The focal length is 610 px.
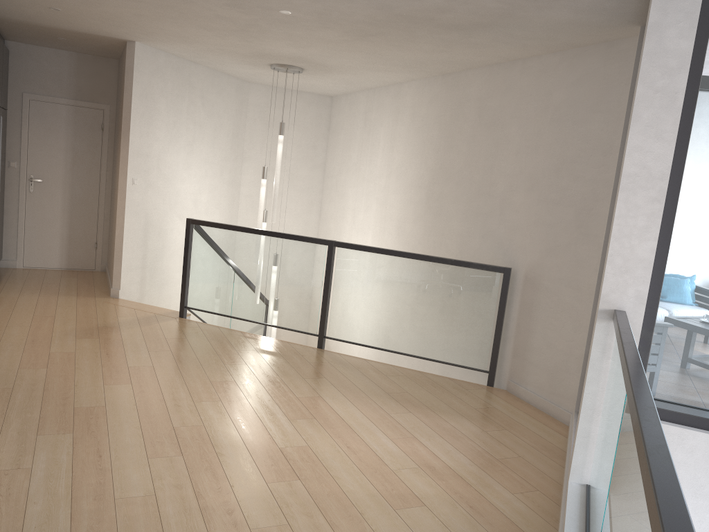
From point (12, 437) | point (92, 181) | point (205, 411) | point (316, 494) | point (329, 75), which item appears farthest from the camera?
point (92, 181)

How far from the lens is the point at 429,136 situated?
6361mm

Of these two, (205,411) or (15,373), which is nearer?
(205,411)

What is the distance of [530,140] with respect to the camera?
493 centimetres

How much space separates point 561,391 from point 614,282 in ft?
5.93

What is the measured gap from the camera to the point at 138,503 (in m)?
2.81

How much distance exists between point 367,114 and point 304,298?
3.13 metres

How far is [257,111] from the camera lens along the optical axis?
8502mm

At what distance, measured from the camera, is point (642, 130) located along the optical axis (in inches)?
111

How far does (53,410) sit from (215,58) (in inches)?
174

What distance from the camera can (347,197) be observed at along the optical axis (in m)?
8.24

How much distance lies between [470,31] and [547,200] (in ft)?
4.54

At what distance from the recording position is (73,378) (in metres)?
4.22

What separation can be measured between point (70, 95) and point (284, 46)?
3.39 meters

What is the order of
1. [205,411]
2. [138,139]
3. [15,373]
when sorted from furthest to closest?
[138,139]
[15,373]
[205,411]

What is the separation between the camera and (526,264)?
491 centimetres

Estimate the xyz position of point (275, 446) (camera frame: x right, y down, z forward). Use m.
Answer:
(-0.46, 1.04, 3.54)

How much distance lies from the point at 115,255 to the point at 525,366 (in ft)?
14.5

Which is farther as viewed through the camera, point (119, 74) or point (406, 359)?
point (119, 74)

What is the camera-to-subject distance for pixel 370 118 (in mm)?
7698

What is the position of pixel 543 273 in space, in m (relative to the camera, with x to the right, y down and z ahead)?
(1.46, 0.06, 4.72)

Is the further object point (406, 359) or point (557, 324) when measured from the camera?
point (406, 359)

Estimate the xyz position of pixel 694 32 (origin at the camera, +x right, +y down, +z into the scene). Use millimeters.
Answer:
(1499, -1026, 2705)
